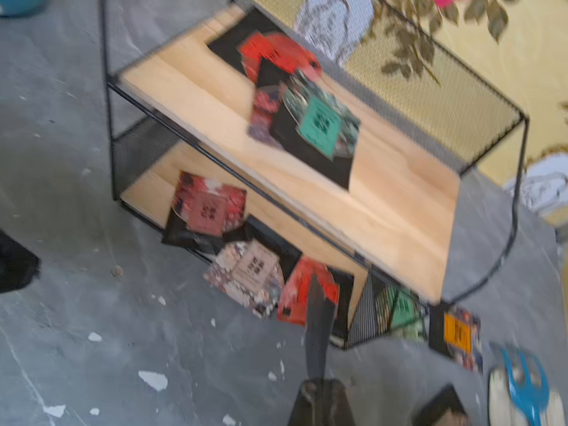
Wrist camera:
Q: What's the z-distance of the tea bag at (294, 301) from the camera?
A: 36.8 cm.
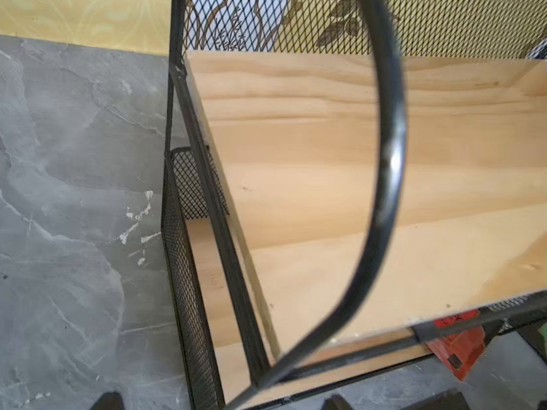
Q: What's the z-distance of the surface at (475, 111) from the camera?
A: 22.4 cm.
